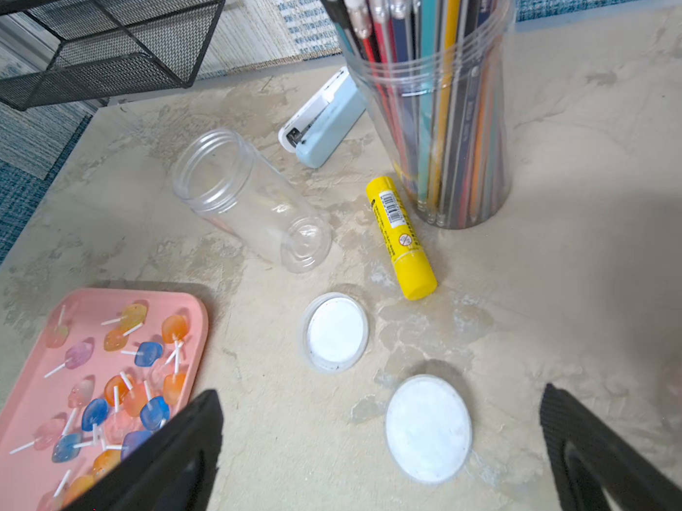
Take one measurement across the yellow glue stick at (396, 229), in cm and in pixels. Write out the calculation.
Real span ≈ 9.9 cm
Edge pixels: (375, 178), (424, 297)
Span in pixels = √((424 − 375)² + (297 − 178)²) = 129 px
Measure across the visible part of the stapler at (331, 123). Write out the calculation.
Real span ≈ 5.2 cm
Edge pixels: (307, 100), (345, 136)
Span in pixels = √((345 − 307)² + (136 − 100)²) = 52 px
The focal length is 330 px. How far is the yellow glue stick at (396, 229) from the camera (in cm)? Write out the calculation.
Distance = focal length × real span / span in pixels = 330 × 9.9 / 129 = 25.3 cm
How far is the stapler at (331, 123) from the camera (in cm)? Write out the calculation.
Distance = focal length × real span / span in pixels = 330 × 5.2 / 52 = 33.0 cm
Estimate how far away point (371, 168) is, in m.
0.316
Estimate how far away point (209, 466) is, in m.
0.089
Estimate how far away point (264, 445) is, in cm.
24.1
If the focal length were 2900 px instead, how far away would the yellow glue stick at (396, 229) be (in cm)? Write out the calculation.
Distance = focal length × real span / span in pixels = 2900 × 9.9 / 129 = 222.6 cm
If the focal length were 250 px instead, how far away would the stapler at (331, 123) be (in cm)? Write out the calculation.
Distance = focal length × real span / span in pixels = 250 × 5.2 / 52 = 25.0 cm
